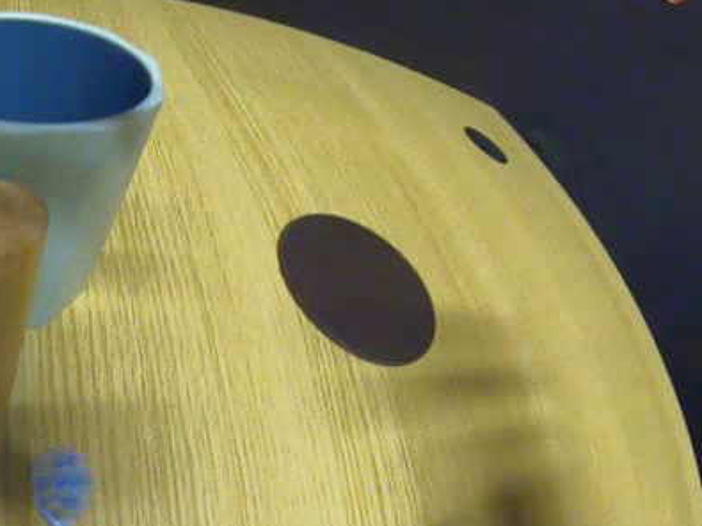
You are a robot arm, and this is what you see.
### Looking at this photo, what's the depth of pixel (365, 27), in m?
Relative to the camera, pixel (365, 27) sits at a depth of 0.53 metres.

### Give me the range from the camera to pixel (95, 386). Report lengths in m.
The depth of pixel (95, 386) is 0.16 metres.

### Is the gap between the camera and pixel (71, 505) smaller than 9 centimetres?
No

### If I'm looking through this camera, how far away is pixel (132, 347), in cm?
In this image, the depth of pixel (132, 347) is roughly 18 centimetres.

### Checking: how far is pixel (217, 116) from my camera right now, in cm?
The range from the camera to pixel (217, 116) is 32 centimetres.

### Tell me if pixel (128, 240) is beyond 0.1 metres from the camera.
Yes

